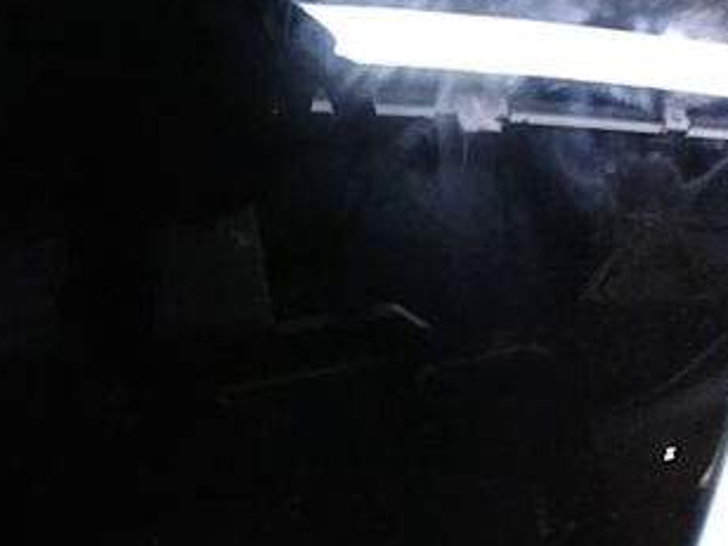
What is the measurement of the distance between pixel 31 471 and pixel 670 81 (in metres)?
0.05

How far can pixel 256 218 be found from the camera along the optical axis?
47 mm

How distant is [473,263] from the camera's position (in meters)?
0.05

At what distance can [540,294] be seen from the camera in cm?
5.2

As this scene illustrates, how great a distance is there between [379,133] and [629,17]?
17mm

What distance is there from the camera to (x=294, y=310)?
0.05 metres

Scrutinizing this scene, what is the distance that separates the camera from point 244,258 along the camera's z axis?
4.7cm

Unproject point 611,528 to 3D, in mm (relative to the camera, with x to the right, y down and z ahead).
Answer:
(19, 19, 58)

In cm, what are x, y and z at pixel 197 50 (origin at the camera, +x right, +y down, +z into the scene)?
(-0.9, -1.2, 4.3)

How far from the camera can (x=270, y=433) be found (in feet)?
0.17

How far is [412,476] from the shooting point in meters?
0.05

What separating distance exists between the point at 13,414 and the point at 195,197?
0.056 feet

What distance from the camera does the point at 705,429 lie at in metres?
0.06

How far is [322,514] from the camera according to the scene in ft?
0.17

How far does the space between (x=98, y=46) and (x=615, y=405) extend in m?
0.04

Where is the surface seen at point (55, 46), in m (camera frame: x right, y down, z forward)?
(-0.016, -0.012, 0.042)
